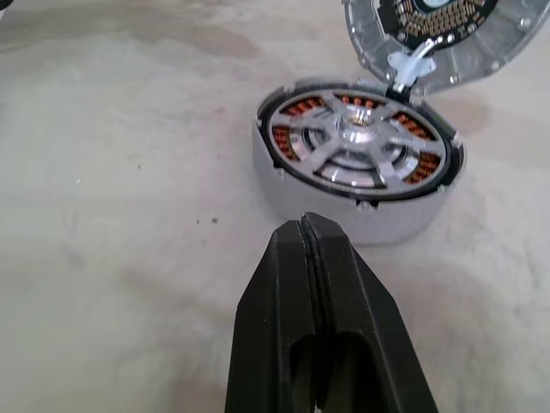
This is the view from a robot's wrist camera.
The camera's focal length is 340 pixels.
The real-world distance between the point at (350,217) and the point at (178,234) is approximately seven centimetres.
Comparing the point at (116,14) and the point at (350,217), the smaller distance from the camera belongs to the point at (350,217).
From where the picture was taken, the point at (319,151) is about fifteen centimetres away.
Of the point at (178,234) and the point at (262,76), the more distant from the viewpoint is the point at (262,76).
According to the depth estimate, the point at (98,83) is twenty-two centimetres from the camera.
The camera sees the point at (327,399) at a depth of six centimetres.
